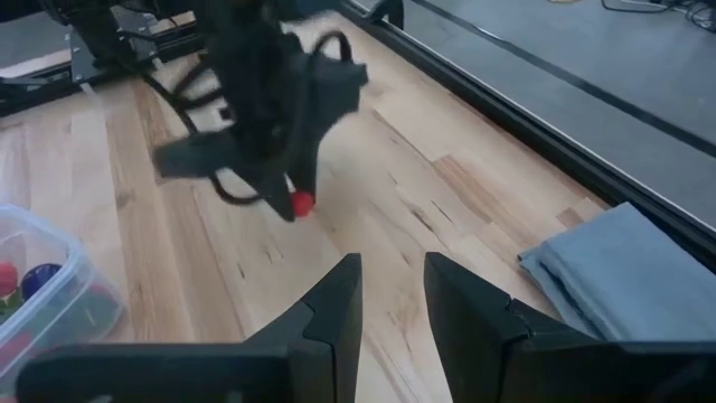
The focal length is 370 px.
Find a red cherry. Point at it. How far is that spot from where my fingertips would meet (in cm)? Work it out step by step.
Where the fingertips would meet: at (395, 265), depth ≈ 10.9 cm
Red cherry: at (8, 270), depth ≈ 28.8 cm
Ahead = object depth - fingertip depth = 28.8 - 10.9 = 17.9 cm
Right of the fingertips ≈ -29.2 cm
Down from the fingertips ≈ 3.5 cm
Distance = √(ahead² + right² + down²) = √(17.9² + (-29.2)² + 3.5²) = 34.4 cm
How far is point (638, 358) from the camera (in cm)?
3.5
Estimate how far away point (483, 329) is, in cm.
6.6
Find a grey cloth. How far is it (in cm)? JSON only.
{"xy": [630, 290], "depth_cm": 25.0}
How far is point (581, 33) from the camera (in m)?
2.159
